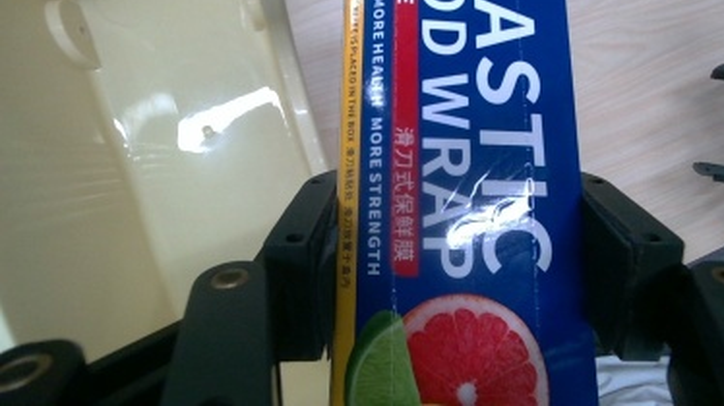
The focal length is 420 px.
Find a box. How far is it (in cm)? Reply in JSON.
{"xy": [463, 333], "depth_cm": 8.0}
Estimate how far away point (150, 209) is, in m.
0.336
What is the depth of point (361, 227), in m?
0.085
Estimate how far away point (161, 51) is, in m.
0.337
